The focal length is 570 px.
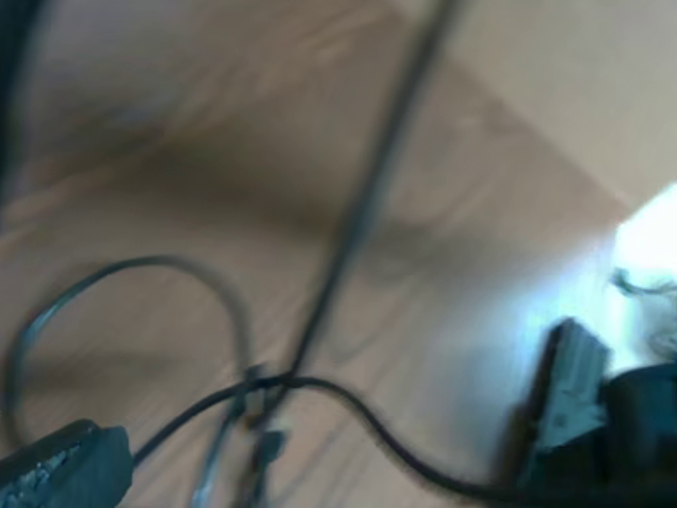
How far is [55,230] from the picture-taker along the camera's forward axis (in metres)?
0.403

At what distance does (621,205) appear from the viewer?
0.864 meters

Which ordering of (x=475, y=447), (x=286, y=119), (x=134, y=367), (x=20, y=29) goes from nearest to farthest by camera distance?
(x=134, y=367), (x=475, y=447), (x=20, y=29), (x=286, y=119)

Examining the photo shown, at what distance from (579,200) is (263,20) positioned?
0.494m

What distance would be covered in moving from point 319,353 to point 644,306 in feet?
8.271

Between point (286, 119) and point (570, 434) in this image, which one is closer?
point (570, 434)

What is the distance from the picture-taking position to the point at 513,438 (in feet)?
1.592

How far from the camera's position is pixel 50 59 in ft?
1.604

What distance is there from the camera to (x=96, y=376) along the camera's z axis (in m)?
0.360

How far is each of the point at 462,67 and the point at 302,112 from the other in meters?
0.372

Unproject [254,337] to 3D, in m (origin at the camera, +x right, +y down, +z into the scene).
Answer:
(-0.060, 0.061, 0.426)

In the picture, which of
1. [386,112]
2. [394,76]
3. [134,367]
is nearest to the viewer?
[134,367]

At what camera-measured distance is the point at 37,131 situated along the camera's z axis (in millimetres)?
443

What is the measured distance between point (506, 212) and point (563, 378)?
23.5 centimetres

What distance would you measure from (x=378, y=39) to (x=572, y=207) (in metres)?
0.356

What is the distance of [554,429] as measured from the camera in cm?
47.7

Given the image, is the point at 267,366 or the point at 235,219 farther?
the point at 235,219

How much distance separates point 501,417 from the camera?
19.45 inches

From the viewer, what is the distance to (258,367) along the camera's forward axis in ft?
1.357

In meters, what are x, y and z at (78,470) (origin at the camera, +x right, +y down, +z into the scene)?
(-0.039, 0.033, 0.090)

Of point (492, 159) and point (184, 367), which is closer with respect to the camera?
point (184, 367)

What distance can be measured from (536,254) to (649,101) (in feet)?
1.029

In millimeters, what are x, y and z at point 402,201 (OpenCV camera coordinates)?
(69, -55, 600)
